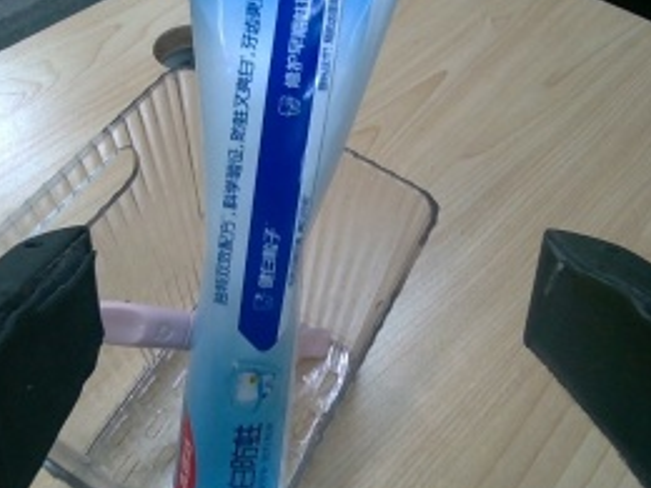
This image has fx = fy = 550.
Question: From this vantage point, how far off is the surface at x=411, y=381 in cm?
Answer: 23.5 cm

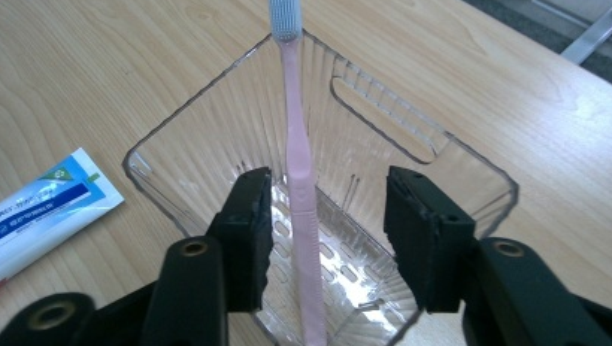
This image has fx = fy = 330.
Question: From this vantage point, how far off is the surface at x=497, y=133 in cm?
Answer: 25.1 cm

